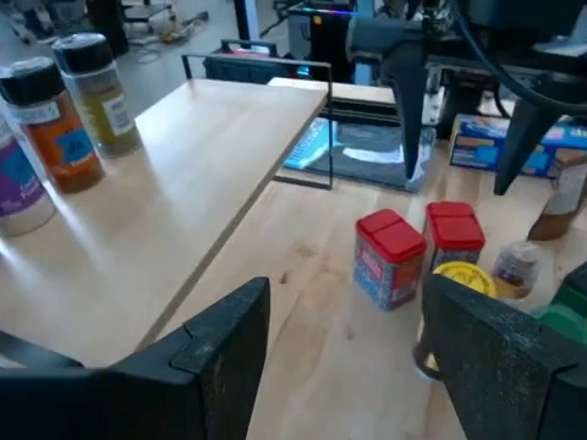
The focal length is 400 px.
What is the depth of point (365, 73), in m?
2.303
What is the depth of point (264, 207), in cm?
55.5
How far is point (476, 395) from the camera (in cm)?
7.8
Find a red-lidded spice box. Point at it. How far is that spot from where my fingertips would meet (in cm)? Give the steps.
Where the fingertips would meet: at (342, 292), depth: about 11.0 cm
Red-lidded spice box: at (389, 243), depth: about 37.2 cm
Forward = object depth - fingertip depth = 37.2 - 11.0 = 26.2 cm
Right of the fingertips: about 6.8 cm
Down from the fingertips: about 0.0 cm
Total distance = sqrt(forward^2 + right^2 + down^2) = sqrt(26.2^2 + 6.8^2 + 0.0^2) = 27.1 cm
